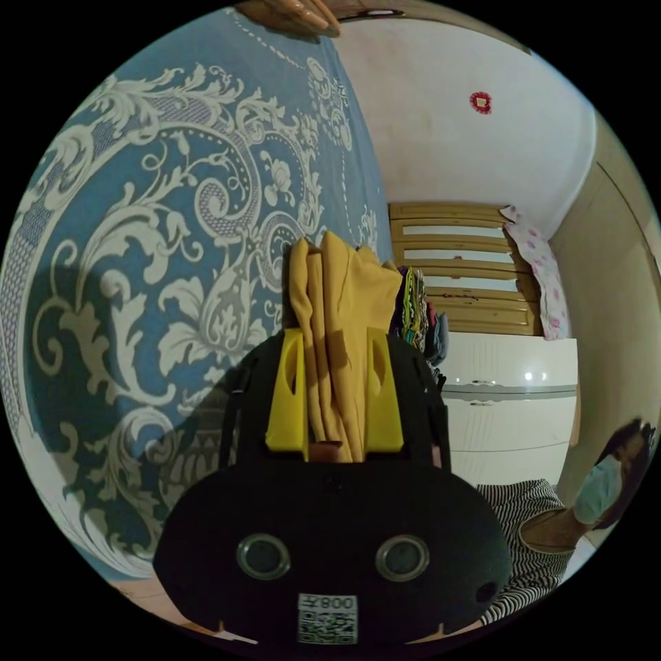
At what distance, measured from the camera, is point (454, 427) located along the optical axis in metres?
1.689

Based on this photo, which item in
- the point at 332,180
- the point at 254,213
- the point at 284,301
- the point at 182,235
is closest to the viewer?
the point at 182,235

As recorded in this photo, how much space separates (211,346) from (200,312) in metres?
0.026

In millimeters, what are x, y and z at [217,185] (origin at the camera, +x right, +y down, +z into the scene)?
(-89, -113, 105)

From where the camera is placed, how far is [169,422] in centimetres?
8.6

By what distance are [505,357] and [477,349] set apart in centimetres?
36.6

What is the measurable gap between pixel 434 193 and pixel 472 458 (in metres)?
3.625

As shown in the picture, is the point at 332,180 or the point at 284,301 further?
the point at 332,180

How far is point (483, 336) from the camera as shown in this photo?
5.848 feet

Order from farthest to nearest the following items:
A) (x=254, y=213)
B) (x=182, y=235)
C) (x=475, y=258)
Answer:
1. (x=475, y=258)
2. (x=254, y=213)
3. (x=182, y=235)

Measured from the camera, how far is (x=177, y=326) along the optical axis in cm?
9.7

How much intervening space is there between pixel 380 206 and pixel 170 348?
0.931 metres

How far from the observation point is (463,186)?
1.944 metres

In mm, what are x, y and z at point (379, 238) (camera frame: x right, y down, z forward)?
(194, -407, 751)

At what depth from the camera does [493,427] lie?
1510 mm

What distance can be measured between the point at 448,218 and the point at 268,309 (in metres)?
3.275

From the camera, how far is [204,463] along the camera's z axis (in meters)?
0.106

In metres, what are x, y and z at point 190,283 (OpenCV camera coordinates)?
(-0.093, -0.033, 0.103)

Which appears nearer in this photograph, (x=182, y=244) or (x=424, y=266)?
(x=182, y=244)

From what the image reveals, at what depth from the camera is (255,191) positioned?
143mm

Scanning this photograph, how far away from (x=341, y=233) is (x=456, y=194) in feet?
10.671

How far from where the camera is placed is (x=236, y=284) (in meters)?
0.142

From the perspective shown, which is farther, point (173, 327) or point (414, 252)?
point (414, 252)
